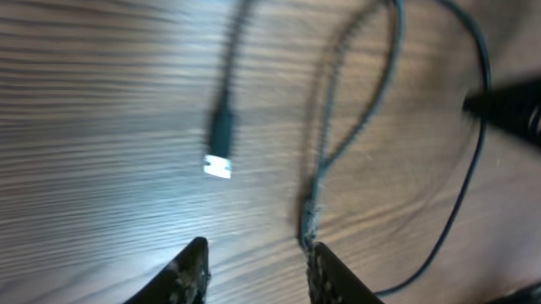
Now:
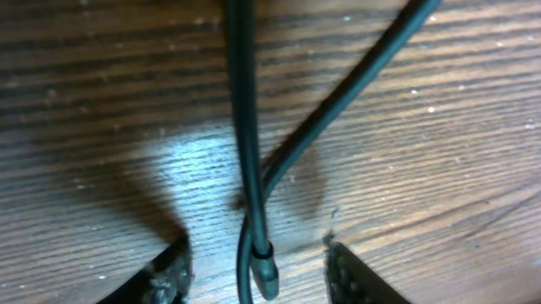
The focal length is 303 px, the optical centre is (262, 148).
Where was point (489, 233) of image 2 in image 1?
[407, 231]
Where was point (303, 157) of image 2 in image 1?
[324, 174]
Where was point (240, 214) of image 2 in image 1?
[297, 201]
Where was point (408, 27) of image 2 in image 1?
[358, 129]
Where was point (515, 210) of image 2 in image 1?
[416, 216]
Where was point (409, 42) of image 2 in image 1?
[358, 133]
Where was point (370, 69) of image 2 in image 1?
[347, 141]
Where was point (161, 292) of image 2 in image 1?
on the gripper
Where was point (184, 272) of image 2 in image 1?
on the gripper
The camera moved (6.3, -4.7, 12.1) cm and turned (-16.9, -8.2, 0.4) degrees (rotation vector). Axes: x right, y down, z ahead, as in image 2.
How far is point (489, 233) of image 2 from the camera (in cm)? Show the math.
In image 1: (407, 231)
Lens distortion: small
Without the rotation = (407, 231) rotated by (16.9, 8.2, -0.4) degrees = (458, 141)
Shift in y = 141 - 233 = -92 px
Pixels from centre = 141 - 148 = -7 px
Depth = (focal length × move down - pixels from centre × move ahead) / shift = (303 × (-4.7) - (-7) × 12.1) / (-92) = (-1424.1 - (-84.7)) / (-92) = -1339.4 / (-92) = 14.6 cm
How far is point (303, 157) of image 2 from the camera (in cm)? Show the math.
In image 1: (324, 174)
Lens distortion: small
Without the rotation = (324, 174) rotated by (16.9, 8.2, -0.4) degrees = (373, 82)
Shift in y = 82 - 157 = -75 px
Pixels from centre = 82 - 148 = -66 px
Depth = (focal length × move down - pixels from centre × move ahead) / shift = (303 × (-4.7) - (-66) × 12.1) / (-75) = (-1424.1 - (-798.6)) / (-75) = -625.5 / (-75) = 8.3 cm
